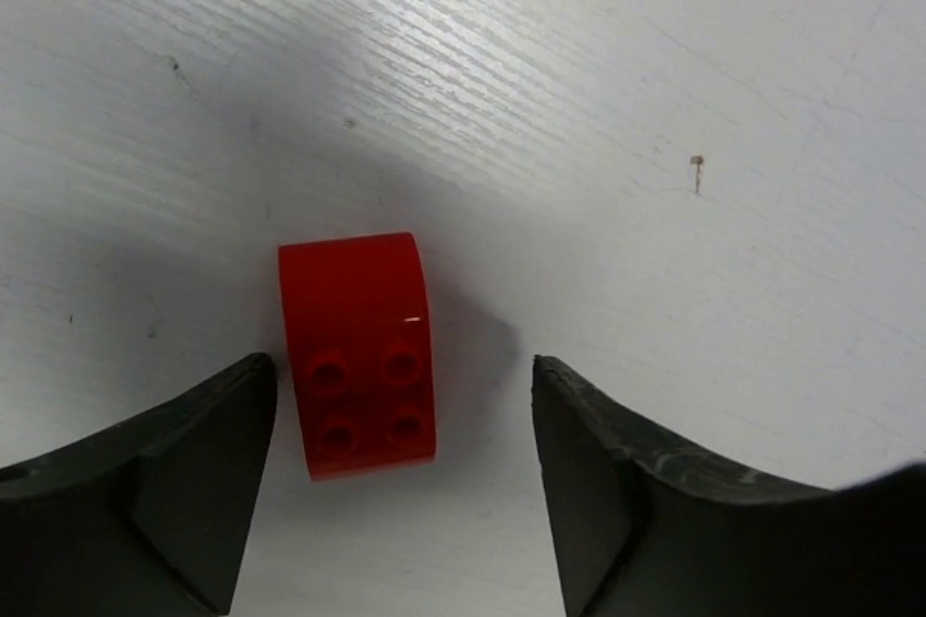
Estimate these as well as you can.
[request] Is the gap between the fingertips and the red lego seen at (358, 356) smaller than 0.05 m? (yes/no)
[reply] Yes.
